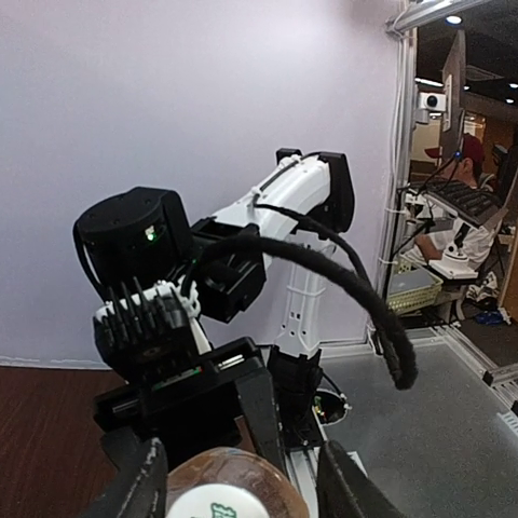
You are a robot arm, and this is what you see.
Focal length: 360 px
1. How far away is the white cap at pixel (210, 501) from the hand's fingertips? Answer in a sentence.
The Euclidean distance from the gripper fingertips to the white cap at pixel (210, 501) is 1.7 centimeters.
